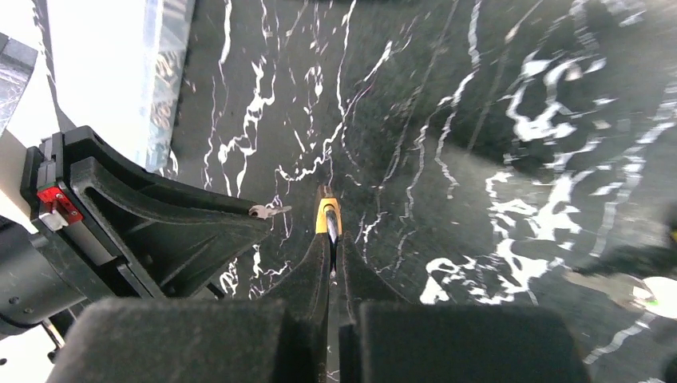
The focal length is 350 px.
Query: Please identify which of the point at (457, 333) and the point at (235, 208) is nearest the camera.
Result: point at (457, 333)
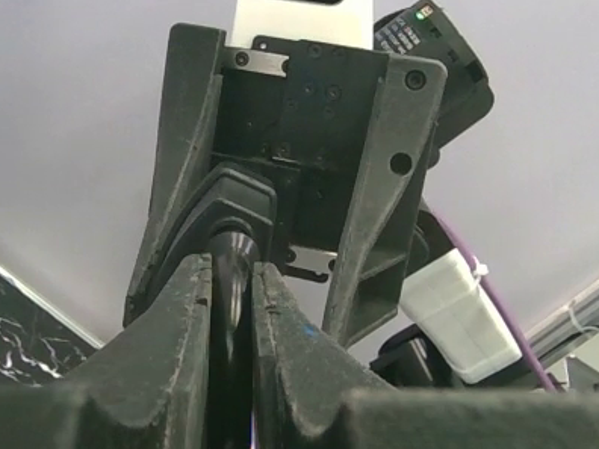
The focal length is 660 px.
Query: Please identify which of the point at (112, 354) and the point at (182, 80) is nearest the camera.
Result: point at (112, 354)
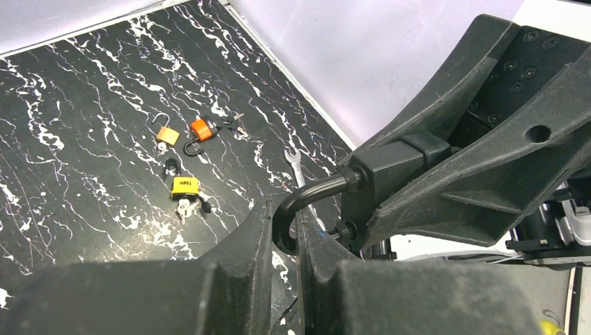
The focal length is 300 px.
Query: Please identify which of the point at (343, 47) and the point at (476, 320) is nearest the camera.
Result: point at (476, 320)
